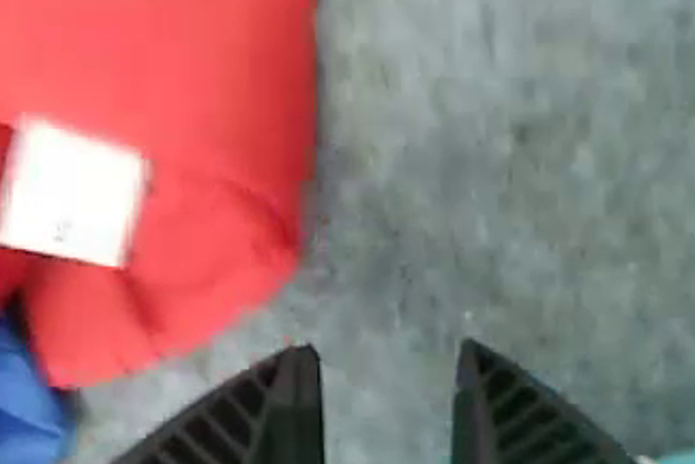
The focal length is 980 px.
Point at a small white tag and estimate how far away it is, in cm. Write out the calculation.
Position in the image: (69, 194)
Endpoints: (55, 257), (84, 136)
Span in pixels = √((84 − 55)² + (257 − 136)²) = 124 px
Real span ≈ 2.0 cm
Depth = focal length × real span ÷ span in pixels = 980 × 2.0 ÷ 124 = 15.8 cm
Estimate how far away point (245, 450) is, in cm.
10.9
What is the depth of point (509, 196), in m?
0.155
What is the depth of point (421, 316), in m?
0.156
